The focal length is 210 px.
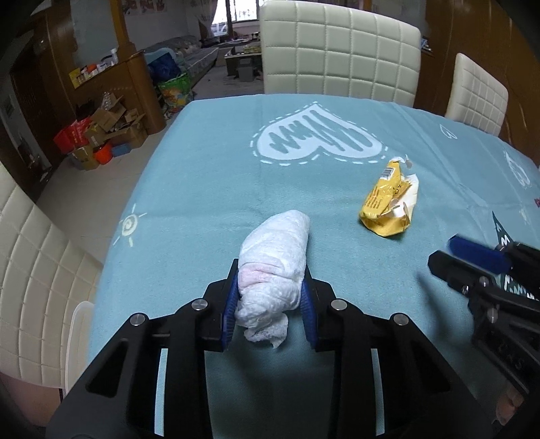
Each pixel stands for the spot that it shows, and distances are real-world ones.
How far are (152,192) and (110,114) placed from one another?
6.299ft

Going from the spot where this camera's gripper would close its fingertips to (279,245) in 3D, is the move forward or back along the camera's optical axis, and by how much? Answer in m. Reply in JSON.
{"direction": "back", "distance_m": 0.024}

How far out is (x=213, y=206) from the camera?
0.182 metres

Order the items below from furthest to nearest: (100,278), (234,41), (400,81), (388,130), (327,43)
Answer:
1. (234,41)
2. (400,81)
3. (327,43)
4. (388,130)
5. (100,278)

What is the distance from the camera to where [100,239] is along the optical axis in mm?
1069

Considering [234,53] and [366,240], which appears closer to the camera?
[366,240]

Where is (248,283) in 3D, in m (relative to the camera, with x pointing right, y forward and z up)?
(-0.010, 0.096, -0.032)

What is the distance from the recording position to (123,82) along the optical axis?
1256 mm

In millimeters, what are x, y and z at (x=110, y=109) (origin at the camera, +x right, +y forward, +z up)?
(-1422, 1270, 964)

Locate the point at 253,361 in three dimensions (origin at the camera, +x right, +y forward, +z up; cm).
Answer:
(-1.0, 10.8, -9.1)

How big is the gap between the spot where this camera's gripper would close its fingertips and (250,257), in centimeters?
3.2

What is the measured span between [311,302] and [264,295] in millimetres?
22

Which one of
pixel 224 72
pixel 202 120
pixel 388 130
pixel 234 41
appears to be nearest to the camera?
pixel 388 130

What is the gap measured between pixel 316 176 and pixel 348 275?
0.102m

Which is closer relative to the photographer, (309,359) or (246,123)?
(309,359)

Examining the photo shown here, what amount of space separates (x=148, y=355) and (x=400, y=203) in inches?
7.11

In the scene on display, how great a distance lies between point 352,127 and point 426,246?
0.186 m

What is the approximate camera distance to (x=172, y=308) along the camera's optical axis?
13.0 cm

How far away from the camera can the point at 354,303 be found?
0.127m

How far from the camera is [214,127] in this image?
0.265m

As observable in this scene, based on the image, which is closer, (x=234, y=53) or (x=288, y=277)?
(x=288, y=277)

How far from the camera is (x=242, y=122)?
0.268 meters

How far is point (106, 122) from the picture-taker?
134.0 cm

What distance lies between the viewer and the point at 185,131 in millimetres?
268

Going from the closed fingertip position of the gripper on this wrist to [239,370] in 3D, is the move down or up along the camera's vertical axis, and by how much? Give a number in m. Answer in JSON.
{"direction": "down", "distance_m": 0.062}

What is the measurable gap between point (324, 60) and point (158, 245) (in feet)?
1.555

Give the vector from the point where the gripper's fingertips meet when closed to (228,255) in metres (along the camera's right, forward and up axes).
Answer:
(-0.031, 0.023, 0.006)
